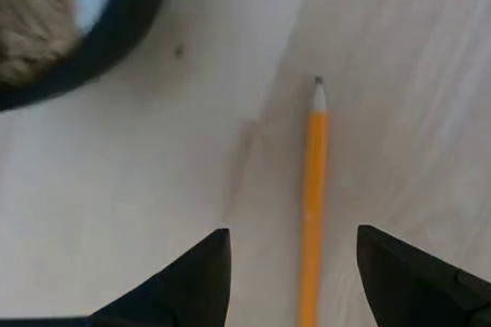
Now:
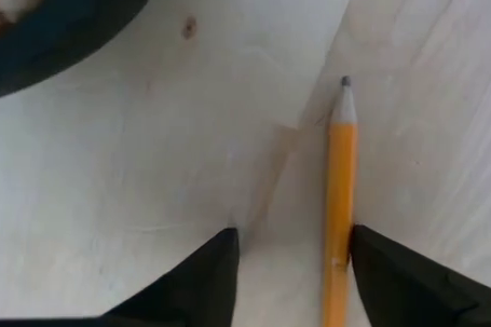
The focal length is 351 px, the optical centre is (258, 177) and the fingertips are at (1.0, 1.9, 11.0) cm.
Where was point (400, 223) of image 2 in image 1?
[346, 197]
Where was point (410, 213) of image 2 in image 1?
[354, 188]
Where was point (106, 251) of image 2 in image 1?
[126, 219]
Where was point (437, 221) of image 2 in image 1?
[375, 197]
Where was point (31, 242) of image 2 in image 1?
[75, 211]
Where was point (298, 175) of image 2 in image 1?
[260, 160]
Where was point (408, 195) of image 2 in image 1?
[349, 175]
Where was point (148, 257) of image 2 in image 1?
[156, 223]
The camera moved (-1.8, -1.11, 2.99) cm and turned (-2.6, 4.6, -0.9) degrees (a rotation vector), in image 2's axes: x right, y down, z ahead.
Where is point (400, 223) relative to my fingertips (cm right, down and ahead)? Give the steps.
Match in image 1: (346, 197)
Lens distortion: small
Without the rotation = (346, 197) rotated by (2.6, -4.6, 0.9) degrees = (316, 182)
Disparity in x = 316 − 400 = -84 px
Pixels from centre = 316 − 258 = 58 px
Depth = (focal length × move right − pixels from centre × move ahead) / disparity = (351 × (-1.8) − 58 × 2.99) / (-84) = (-631.8 − 173.42) / (-84) = -805.22 / (-84) = 9.6 cm
Right of the camera = (x − centre x) × depth / focal length = (400 − 258) × 9.6 / 351 = 3.9 cm
Down from the camera = (y − centre y) × depth / focal length = (223 − 177) × 9.6 / 351 = 1.3 cm
Offset = (right, down, depth) − fingertips = (3.9, 1.3, 9.6) − (1.0, 1.9, 11.0) = (2.9, -0.6, -1.4) cm
Between the fingers? maybe
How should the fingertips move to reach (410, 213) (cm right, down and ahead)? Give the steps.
Match in image 1: (354, 188)
Lens distortion: small
Without the rotation = (354, 188) rotated by (2.6, -4.6, 0.9) degrees = (324, 173)
Disparity in x = 324 − 410 = -86 px
Pixels from centre = 324 − 258 = 66 px
Depth = (focal length × move right − pixels from centre × move ahead) / disparity = (351 × (-1.8) − 66 × 2.99) / (-86) = (-631.8 − 197.34) / (-86) = -829.14 / (-86) = 9.6 cm
Right of the camera = (x − centre x) × depth / focal length = (410 − 258) × 9.6 / 351 = 4.2 cm
Down from the camera = (y − centre y) × depth / focal length = (213 − 177) × 9.6 / 351 = 1.0 cm
Offset = (right, down, depth) − fingertips = (4.2, 1.0, 9.6) − (1.0, 1.9, 11.0) = (3.2, -0.9, -1.4) cm
Between the fingers? maybe
